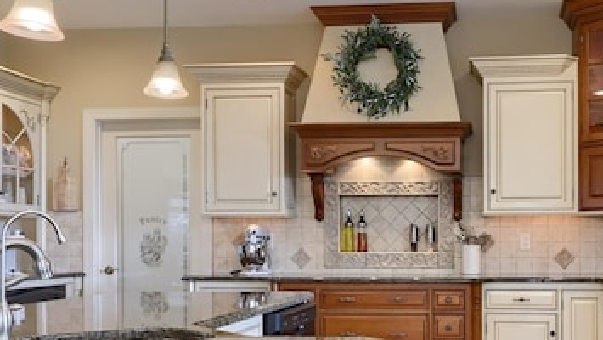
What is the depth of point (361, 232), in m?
5.219
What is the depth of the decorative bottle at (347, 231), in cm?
522.3
